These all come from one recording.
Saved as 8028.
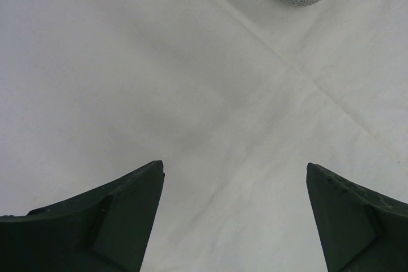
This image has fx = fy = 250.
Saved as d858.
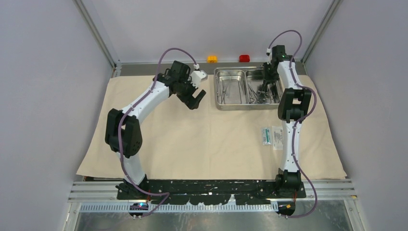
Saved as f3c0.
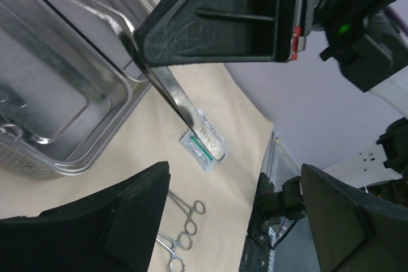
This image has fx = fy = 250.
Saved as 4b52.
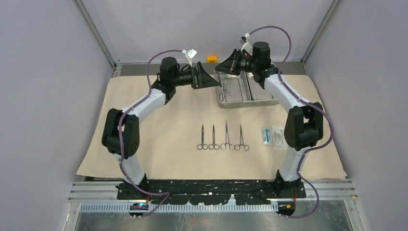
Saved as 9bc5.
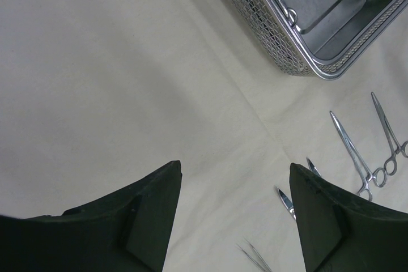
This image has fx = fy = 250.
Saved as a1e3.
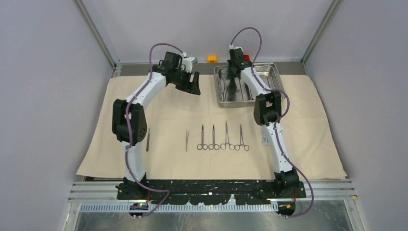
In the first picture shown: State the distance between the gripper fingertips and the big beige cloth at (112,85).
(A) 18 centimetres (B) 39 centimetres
(A) 18 centimetres
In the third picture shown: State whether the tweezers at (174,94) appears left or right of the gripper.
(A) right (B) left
(B) left
